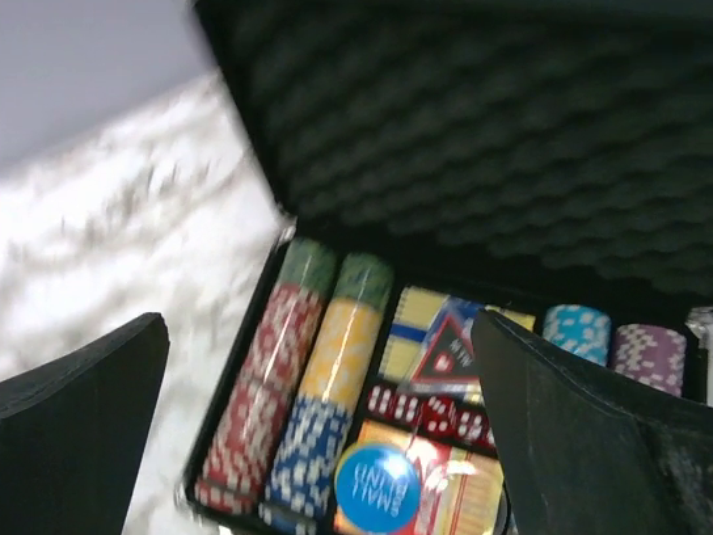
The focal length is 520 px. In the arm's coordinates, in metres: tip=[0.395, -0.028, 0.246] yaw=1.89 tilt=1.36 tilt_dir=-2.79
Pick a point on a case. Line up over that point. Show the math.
Case: at (530, 135)
Where the gripper would land: (379, 437)
Error right in the image ≈ 0.090 m
Error up in the image ≈ 0.115 m
Image right, in the arm's axes = (cos(yaw), sin(yaw)) = (cos(1.89), sin(1.89)) = (-0.314, 0.949)
Image up, in the arm's axes = (-sin(yaw), cos(yaw)) = (-0.949, -0.314)
Move = error right · image right + error up · image up = 0.090 · (-0.314, 0.949) + 0.115 · (-0.949, -0.314) = (-0.137, 0.049) m
New position = tip + move = (0.395, -0.028) + (-0.137, 0.049) = (0.258, 0.021) m
Length of the move = √((-0.137)² + 0.049²) = 0.145 m
Already lined up (within 0.02 m)? 0.145 ≥ 0.02, so no
